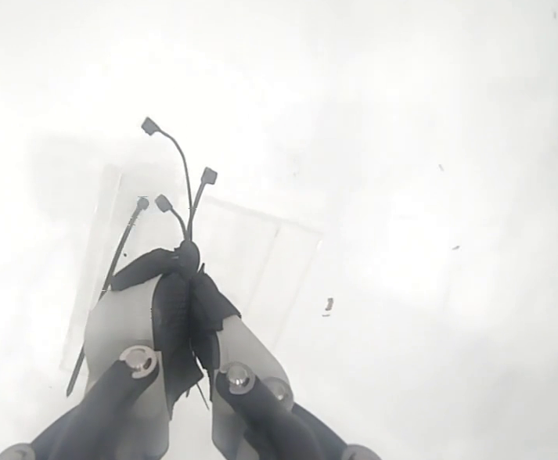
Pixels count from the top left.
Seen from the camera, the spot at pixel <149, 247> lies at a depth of 17.4 centimeters.
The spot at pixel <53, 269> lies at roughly 16.0 centimeters from the camera.
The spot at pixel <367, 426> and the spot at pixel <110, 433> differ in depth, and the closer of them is the spot at pixel <110, 433>.
